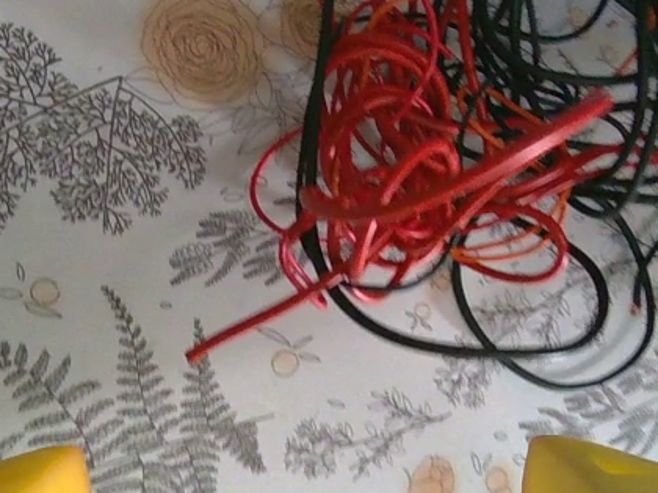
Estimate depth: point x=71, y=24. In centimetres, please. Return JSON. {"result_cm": 17.8}
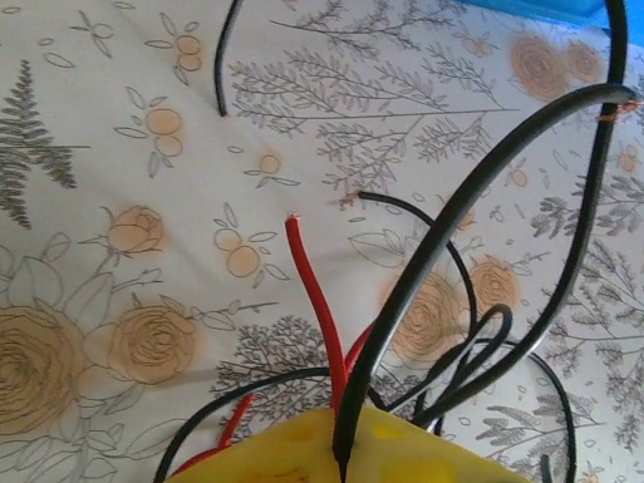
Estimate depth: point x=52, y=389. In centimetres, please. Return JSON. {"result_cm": 15.0}
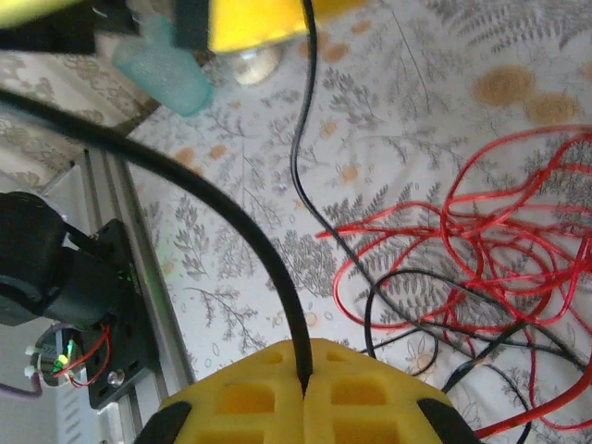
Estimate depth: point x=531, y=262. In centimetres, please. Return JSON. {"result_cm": 20.6}
